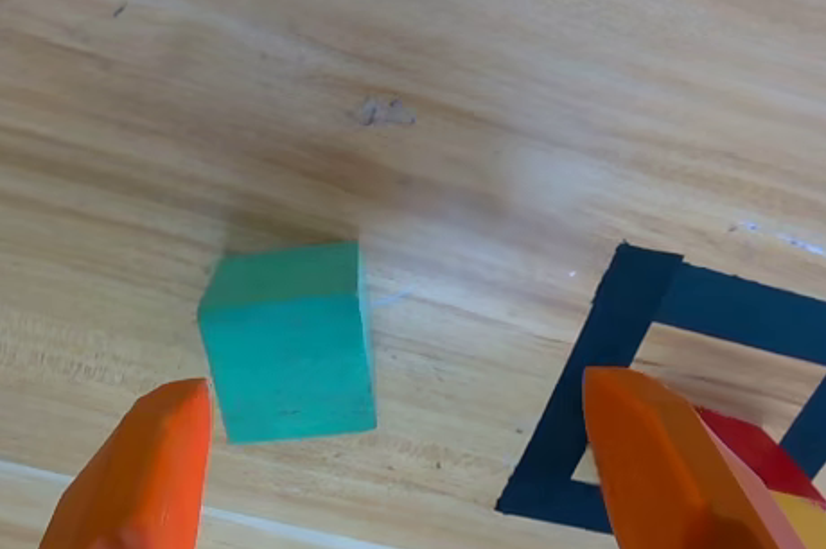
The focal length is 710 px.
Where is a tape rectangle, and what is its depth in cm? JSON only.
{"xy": [625, 309], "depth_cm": 21.4}
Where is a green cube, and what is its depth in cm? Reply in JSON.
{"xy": [288, 343], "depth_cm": 17.5}
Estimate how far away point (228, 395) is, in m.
0.182
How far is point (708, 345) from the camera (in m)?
0.220
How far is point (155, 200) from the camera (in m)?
0.200
